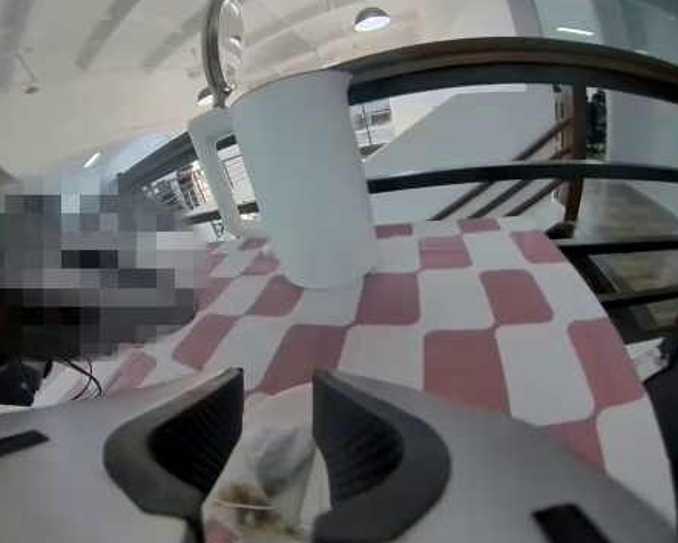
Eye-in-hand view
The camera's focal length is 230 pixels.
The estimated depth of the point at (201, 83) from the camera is 3.89 meters.
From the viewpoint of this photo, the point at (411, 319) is 0.23 meters away.
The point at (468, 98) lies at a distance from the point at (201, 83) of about 5.88 meters.
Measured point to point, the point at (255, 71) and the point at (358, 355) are 6.66 meters apart.
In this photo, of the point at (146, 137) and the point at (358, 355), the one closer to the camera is the point at (358, 355).
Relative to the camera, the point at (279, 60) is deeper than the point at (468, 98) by 2.92 meters.
